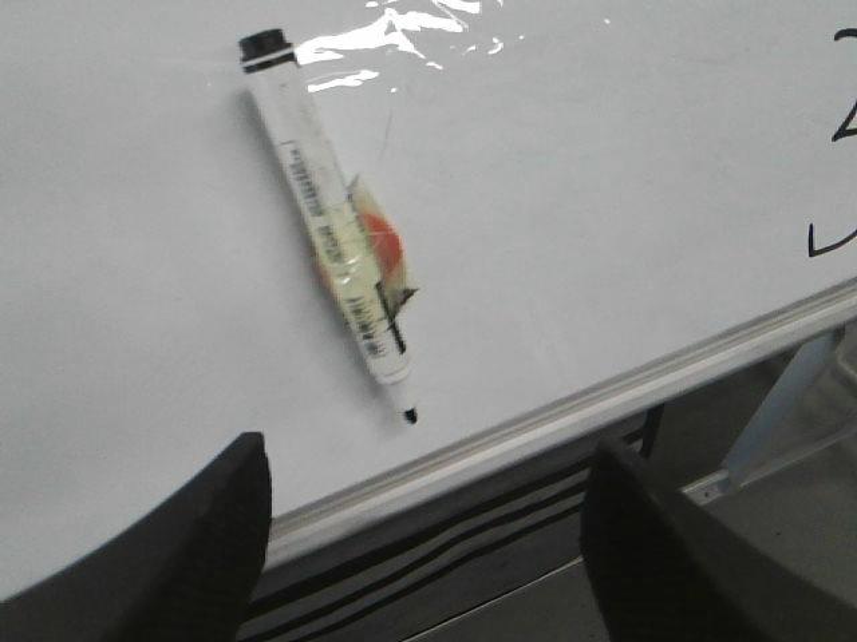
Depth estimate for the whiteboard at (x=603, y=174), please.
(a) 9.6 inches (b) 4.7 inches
a
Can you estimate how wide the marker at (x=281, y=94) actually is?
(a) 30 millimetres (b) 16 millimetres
b
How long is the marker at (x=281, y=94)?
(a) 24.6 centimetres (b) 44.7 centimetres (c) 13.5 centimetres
c
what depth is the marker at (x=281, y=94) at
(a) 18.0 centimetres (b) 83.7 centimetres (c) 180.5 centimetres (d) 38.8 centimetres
a
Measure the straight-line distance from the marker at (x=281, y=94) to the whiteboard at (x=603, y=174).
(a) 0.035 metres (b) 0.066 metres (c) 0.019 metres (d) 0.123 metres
d
